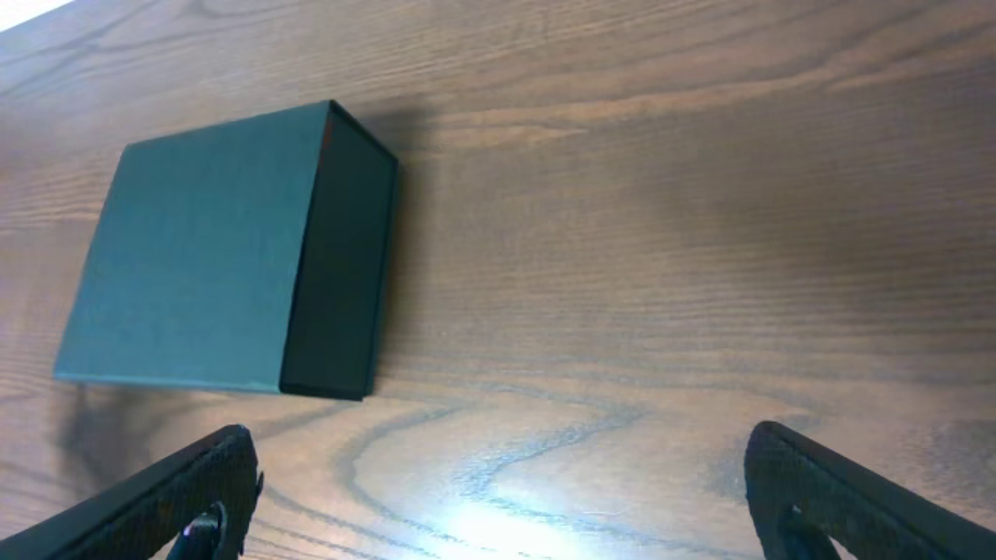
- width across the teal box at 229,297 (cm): 21.2
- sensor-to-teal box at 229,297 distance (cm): 29.5
